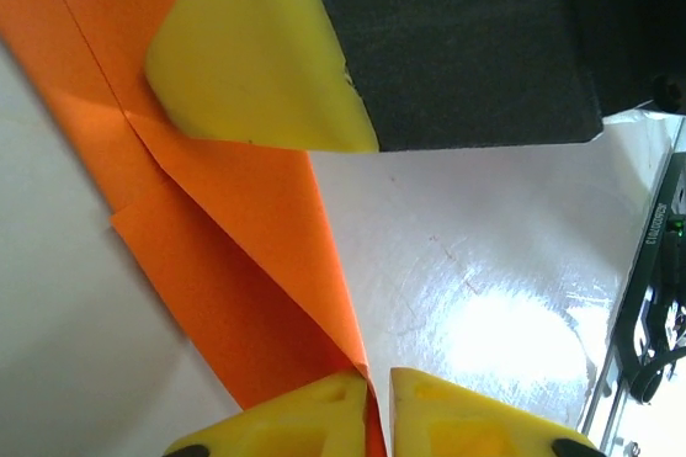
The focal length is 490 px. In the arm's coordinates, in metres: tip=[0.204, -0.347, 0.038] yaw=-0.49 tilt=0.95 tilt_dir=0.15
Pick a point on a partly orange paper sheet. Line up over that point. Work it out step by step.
Partly orange paper sheet: pixel (222, 224)
Spot straight below the gripper: (321, 377)
Error right in the image: about -0.023 m
Error up in the image: about 0.032 m
Image right, in the arm's axes = (cos(yaw), sin(yaw)) = (cos(-0.49), sin(-0.49)) = (0.882, -0.471)
Image up, in the arm's axes = (-sin(yaw), cos(yaw)) = (0.471, 0.882)
Move = error right * image right + error up * image up = -0.023 * (0.882, -0.471) + 0.032 * (0.471, 0.882) = (-0.005, 0.039) m
New position = tip + move = (0.204, -0.347) + (-0.005, 0.039) = (0.199, -0.308) m
Length of the move = sqrt((-0.005)^2 + 0.039^2) = 0.039 m
Lined up to begin with (within 0.02 m)? 0.039 >= 0.02, so no
